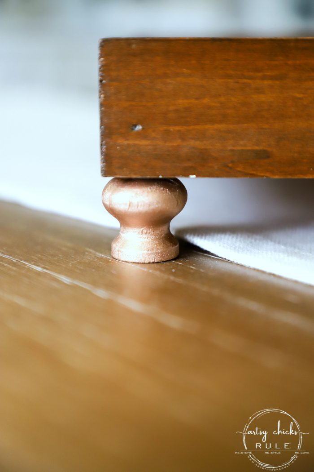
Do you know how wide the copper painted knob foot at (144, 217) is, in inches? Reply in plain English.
Probably around 1.2 inches.
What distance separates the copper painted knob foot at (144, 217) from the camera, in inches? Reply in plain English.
Approximately 11.6 inches.
